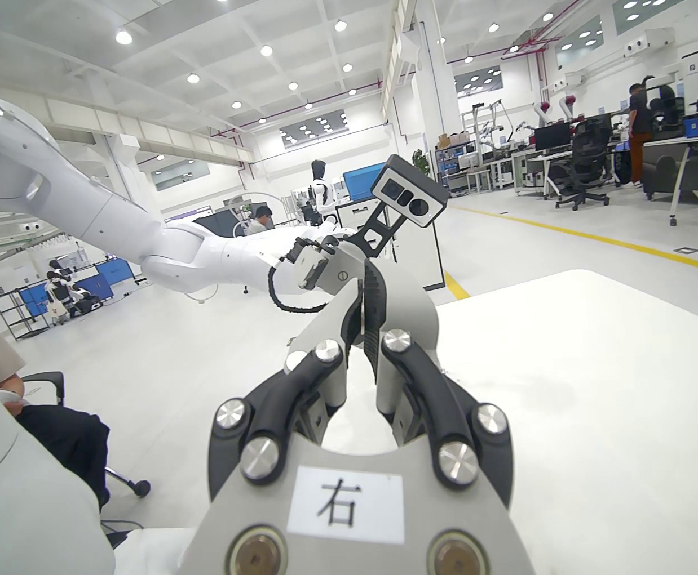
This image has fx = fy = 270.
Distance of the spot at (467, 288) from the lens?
2.28 m.

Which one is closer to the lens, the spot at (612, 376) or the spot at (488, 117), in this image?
The spot at (612, 376).

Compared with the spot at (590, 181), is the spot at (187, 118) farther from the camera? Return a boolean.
True

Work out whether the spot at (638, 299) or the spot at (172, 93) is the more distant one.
The spot at (172, 93).

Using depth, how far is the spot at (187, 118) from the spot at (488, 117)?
6.81 m.

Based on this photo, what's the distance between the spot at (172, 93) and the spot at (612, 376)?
6.90 m.

